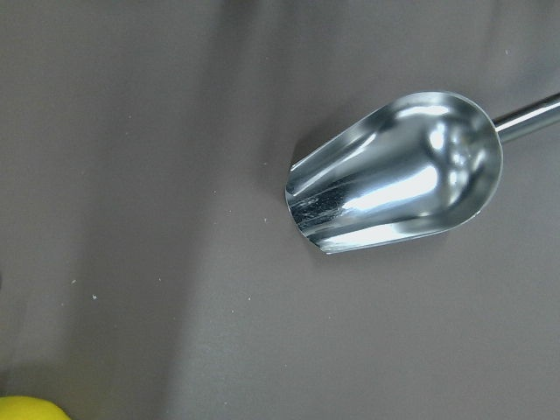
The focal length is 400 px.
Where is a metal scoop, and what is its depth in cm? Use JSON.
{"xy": [413, 171], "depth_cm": 29.0}
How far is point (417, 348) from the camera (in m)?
0.325
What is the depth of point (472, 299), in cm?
32.4
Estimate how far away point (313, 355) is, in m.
0.321
